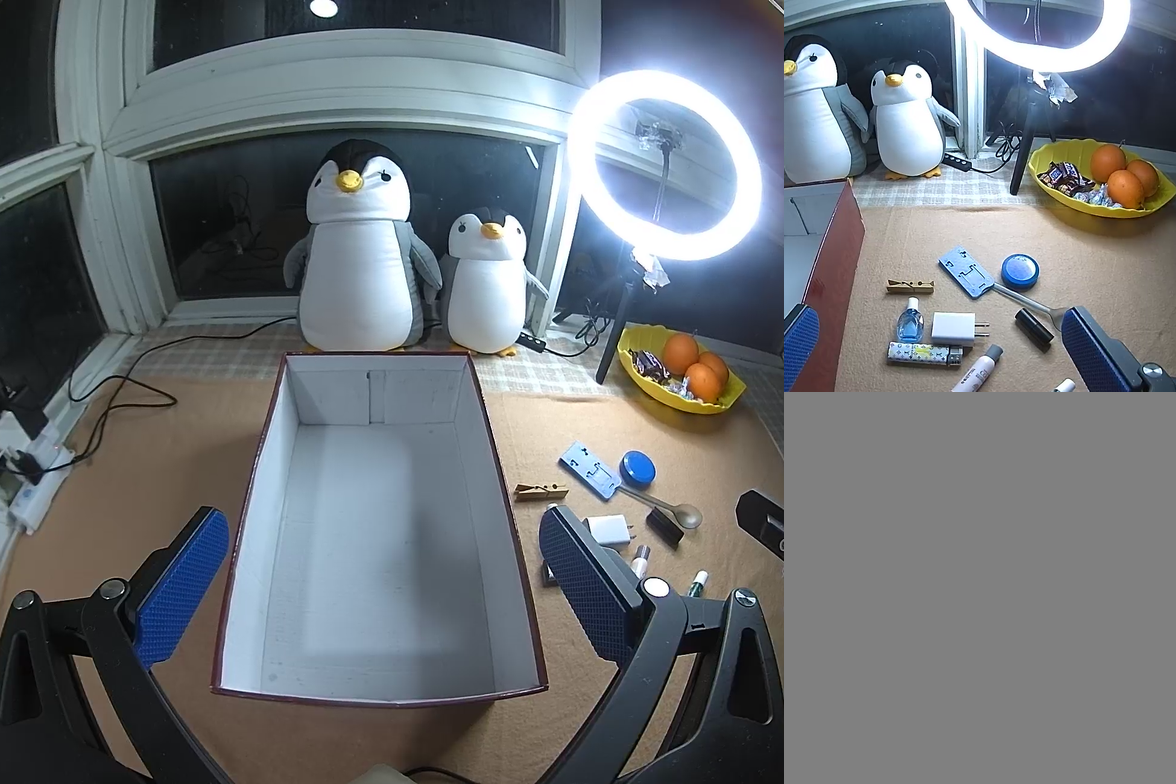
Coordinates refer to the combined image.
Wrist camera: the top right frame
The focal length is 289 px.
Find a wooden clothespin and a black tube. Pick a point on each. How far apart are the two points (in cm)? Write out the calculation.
Wooden clothespin: pixel (910, 286), depth ~ 35.4 cm
Black tube: pixel (1033, 323), depth ~ 30.3 cm
Offset across the image ~ 14.7 cm
Depth offset = 35.4 - 30.3 = 5.1 cm
Total distance = sqrt(offset across the image**2 + depth offset**2) = sqrt(14.7**2 + 5.1**2) = 15.6 cm
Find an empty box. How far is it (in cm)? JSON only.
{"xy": [840, 269], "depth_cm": 33.1}
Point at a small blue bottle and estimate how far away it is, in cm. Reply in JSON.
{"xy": [910, 323], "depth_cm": 31.7}
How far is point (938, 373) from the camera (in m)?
0.282
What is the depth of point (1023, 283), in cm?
34.6
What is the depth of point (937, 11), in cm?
42.0
